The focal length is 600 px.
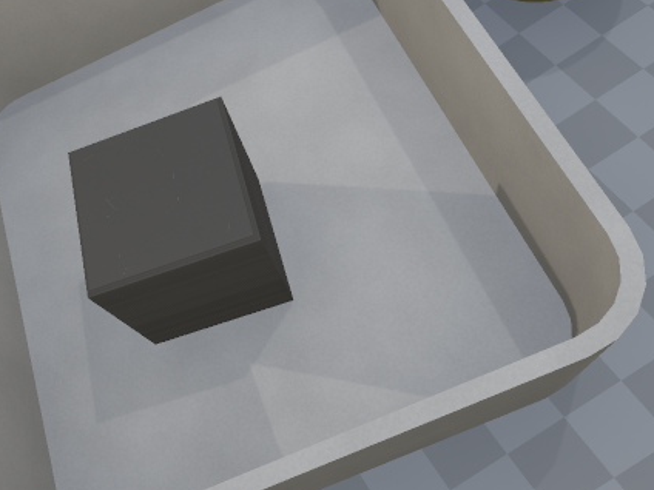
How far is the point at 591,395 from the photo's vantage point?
15.6cm

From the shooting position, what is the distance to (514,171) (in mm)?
160

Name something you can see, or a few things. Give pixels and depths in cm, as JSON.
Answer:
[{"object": "cube", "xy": [176, 225], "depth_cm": 13.9}, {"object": "tray", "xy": [361, 202], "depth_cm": 18.5}]

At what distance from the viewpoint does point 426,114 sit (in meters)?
0.20

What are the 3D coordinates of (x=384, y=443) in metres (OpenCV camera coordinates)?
(0.012, 0.040, 0.120)

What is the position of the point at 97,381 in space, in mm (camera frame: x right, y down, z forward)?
(-68, 41, 171)

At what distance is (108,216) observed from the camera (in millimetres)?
143

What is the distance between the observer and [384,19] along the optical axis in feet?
0.70

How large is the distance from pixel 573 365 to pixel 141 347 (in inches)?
4.57

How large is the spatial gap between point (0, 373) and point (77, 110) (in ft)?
0.34

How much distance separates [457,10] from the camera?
0.518 feet

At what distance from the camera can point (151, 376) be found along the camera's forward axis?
170 mm

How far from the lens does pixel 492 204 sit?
17.9 cm
